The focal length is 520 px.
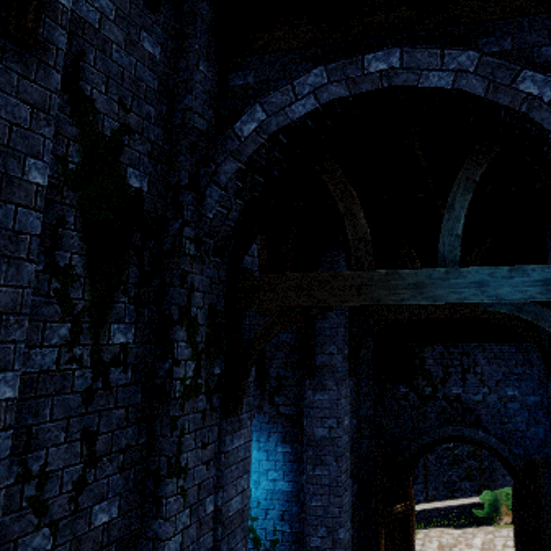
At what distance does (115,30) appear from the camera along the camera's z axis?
522 centimetres

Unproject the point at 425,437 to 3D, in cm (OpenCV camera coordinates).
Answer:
(392, 404, 1360)

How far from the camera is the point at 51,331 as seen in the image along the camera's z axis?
4627mm

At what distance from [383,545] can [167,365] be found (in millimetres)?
9566

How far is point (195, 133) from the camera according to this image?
19.9 ft

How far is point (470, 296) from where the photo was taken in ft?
18.6

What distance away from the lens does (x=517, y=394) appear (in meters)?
13.0

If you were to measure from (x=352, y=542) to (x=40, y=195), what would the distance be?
466 inches

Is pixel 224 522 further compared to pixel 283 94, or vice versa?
pixel 224 522

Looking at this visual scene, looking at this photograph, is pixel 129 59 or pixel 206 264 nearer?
pixel 129 59

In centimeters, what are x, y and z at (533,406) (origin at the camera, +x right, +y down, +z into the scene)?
(651, 323, 1287)

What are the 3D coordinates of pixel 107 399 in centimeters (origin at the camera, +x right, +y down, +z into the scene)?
(-149, 108, 526)

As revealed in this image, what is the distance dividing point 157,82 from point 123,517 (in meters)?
4.41

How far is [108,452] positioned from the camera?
208 inches

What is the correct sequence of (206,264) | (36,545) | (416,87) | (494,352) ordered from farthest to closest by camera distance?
(494,352) → (206,264) → (416,87) → (36,545)

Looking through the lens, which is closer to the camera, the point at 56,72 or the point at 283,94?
the point at 56,72

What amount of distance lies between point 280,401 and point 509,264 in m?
7.09

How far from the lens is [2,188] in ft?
12.5

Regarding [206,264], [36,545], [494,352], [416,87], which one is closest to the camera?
[36,545]

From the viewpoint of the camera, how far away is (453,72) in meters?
5.09

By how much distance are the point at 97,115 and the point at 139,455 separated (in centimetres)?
334

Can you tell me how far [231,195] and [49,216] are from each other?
212cm

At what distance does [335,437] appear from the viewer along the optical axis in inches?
451
